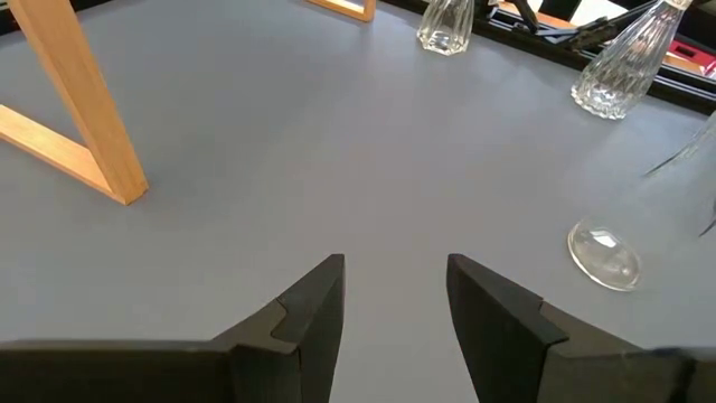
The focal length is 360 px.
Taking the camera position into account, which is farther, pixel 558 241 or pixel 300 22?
pixel 300 22

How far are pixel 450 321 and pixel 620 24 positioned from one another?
0.44 metres

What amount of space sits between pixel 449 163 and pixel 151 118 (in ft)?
0.82

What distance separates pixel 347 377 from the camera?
7.47 inches

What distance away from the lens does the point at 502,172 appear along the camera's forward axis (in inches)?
12.48

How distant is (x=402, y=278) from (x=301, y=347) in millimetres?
181

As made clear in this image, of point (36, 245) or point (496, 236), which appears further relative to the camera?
point (496, 236)

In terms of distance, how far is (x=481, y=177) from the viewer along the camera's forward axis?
309 millimetres

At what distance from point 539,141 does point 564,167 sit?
3.7cm

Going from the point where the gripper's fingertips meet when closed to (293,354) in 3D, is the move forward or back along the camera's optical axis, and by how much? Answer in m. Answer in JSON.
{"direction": "back", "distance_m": 0.054}

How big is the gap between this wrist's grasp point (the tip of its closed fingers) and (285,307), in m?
0.05

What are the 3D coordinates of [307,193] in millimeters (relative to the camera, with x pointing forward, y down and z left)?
(268, -9, 40)

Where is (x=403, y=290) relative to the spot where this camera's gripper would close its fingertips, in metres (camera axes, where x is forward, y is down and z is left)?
(0.119, 0.034, -0.016)

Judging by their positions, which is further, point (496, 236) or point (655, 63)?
point (655, 63)

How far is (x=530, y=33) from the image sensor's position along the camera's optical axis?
483 mm

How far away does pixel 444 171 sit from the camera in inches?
12.05

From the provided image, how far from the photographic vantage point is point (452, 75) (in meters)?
0.42

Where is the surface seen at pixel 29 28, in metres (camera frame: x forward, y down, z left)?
(0.149, -0.073, 0.137)

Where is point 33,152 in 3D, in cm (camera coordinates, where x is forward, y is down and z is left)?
(24.6, -3.6, 22.5)

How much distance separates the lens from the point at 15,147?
253mm

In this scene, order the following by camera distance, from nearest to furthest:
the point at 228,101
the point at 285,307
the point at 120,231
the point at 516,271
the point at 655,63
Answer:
the point at 285,307 → the point at 120,231 → the point at 516,271 → the point at 228,101 → the point at 655,63

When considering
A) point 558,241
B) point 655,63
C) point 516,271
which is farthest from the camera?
point 655,63

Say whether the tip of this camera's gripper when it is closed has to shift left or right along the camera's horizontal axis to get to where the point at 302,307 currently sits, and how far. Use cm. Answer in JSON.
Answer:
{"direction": "left", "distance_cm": 2.2}

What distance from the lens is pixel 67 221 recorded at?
22.2 centimetres

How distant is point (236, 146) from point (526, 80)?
35.0 centimetres

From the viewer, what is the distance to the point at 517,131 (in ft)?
1.19
